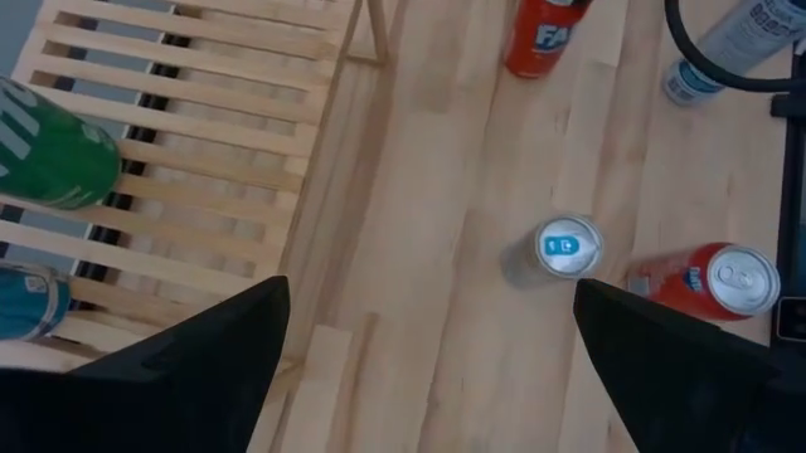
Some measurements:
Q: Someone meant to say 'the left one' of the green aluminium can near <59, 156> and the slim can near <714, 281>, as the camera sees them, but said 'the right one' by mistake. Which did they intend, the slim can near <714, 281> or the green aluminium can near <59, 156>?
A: The green aluminium can.
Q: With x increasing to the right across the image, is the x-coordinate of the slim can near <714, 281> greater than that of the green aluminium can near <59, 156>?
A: Yes.
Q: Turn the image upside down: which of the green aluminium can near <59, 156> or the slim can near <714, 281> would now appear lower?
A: The green aluminium can.
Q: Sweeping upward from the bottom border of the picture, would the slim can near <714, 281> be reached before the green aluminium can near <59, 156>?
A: Yes.
